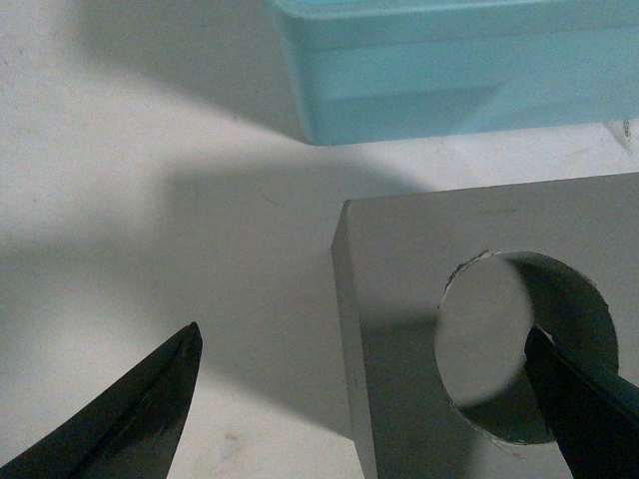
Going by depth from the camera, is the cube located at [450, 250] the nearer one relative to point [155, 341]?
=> Yep.
